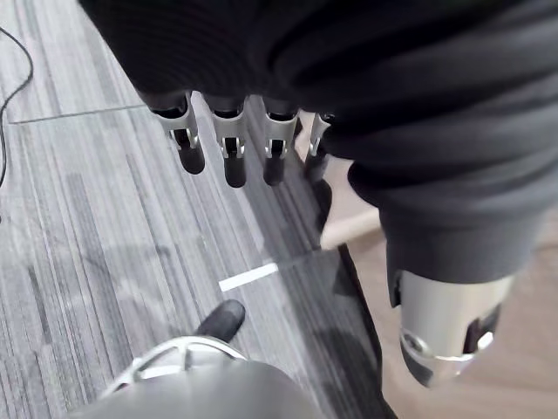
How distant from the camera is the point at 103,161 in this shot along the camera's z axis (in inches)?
23.40

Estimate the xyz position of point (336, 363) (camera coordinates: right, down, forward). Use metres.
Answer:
(0.113, 0.328, 0.596)

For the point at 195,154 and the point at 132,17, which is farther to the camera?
the point at 195,154

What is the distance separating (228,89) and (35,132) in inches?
28.99

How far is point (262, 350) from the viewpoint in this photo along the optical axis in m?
0.57

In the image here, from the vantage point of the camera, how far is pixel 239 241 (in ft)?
2.06

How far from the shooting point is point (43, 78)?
0.61 meters

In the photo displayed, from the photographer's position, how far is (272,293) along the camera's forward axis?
60.9 cm

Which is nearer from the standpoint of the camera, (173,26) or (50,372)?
(173,26)

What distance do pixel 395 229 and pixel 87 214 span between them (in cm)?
66.2

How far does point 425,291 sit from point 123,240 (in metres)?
0.62

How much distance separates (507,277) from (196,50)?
0.304ft

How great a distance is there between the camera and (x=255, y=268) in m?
0.62

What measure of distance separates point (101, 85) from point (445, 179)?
82.0cm

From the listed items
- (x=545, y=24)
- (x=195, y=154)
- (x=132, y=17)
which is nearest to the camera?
(x=545, y=24)

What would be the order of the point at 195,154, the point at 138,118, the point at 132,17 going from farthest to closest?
the point at 138,118 → the point at 195,154 → the point at 132,17

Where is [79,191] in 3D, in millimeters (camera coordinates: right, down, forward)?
(-440, -56, 565)

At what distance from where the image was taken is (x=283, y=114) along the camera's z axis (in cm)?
13.1

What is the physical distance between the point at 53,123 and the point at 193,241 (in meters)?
0.41

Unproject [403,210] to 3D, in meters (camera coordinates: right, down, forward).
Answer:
(0.027, -0.002, 0.061)

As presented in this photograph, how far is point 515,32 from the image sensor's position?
40 millimetres

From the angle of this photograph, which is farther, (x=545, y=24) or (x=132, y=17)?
(x=132, y=17)

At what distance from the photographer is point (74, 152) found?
0.58 meters
